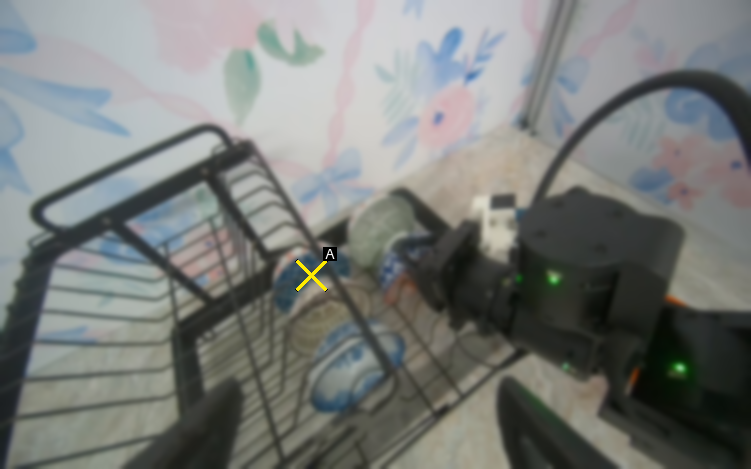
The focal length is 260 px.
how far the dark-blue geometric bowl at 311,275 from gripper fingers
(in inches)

10.3

